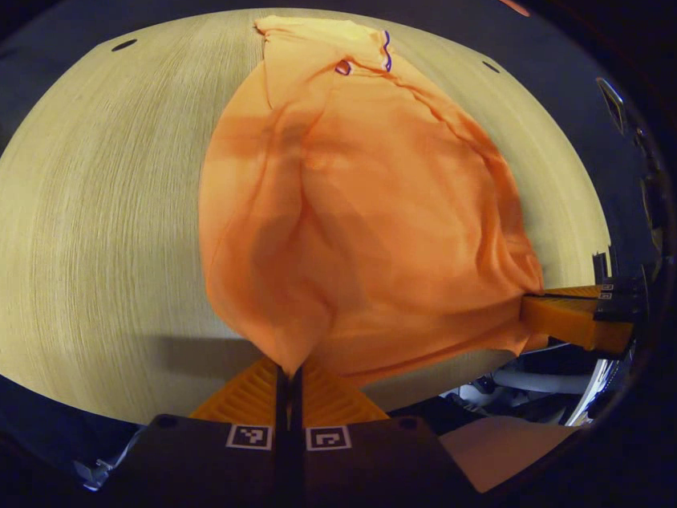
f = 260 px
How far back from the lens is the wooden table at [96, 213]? 13.5 cm
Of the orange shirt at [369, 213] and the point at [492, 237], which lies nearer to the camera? the orange shirt at [369, 213]
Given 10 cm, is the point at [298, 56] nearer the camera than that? no
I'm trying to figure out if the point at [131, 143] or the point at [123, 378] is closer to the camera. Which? the point at [123, 378]
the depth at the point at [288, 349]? 13.7 cm
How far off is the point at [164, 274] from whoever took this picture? 14.6 cm
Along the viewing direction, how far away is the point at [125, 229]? 14.2 cm
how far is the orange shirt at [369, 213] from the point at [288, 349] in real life 12.3 cm
